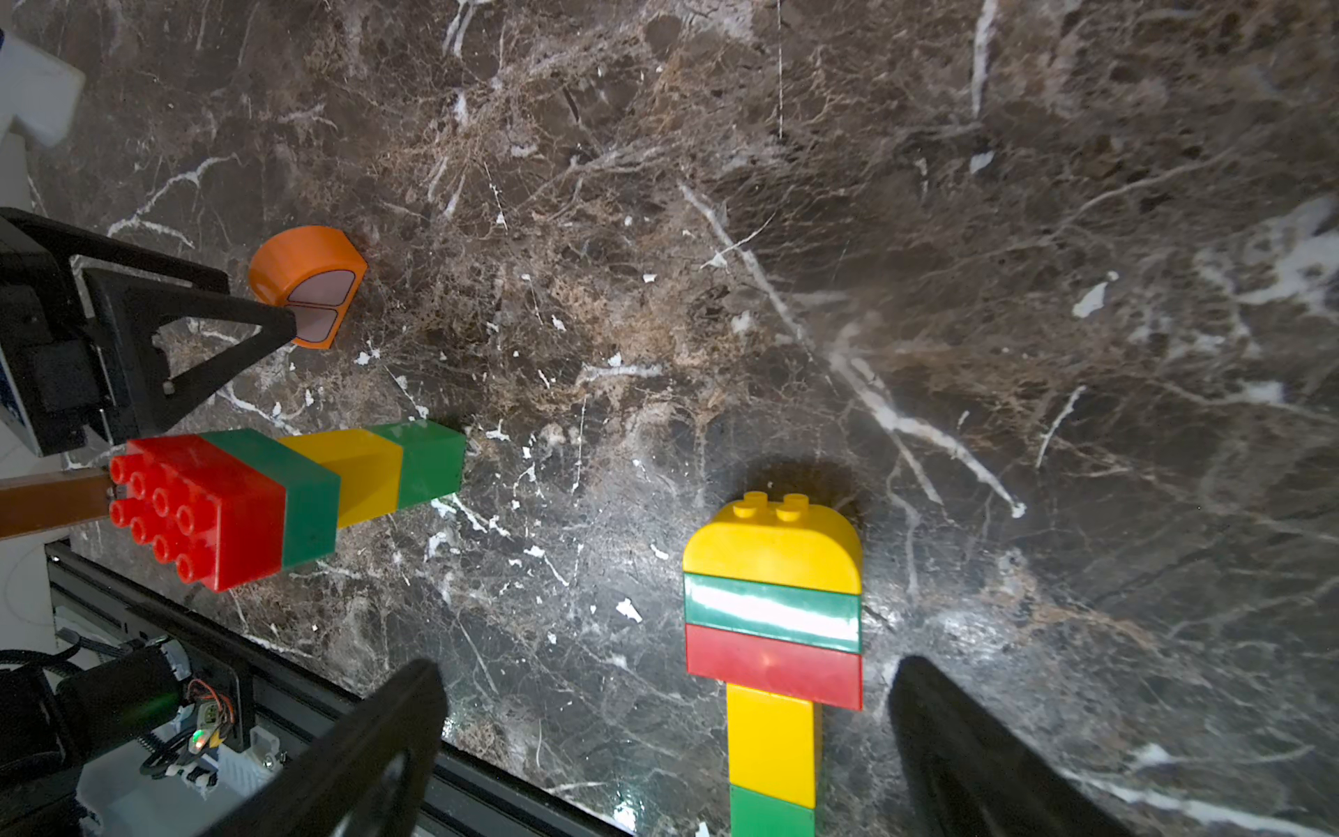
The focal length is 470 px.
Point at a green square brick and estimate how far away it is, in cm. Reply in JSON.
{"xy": [309, 483], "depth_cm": 17.8}
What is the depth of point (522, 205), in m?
0.232
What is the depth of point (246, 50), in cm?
30.9
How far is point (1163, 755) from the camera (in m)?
0.152
